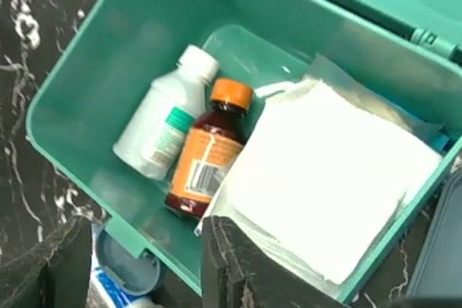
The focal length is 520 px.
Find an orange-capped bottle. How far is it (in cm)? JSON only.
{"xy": [215, 141], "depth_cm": 35.8}
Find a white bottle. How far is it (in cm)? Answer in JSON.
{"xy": [150, 142], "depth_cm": 37.9}
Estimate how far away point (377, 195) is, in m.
0.268
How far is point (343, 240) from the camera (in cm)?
27.4
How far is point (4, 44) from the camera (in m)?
0.521
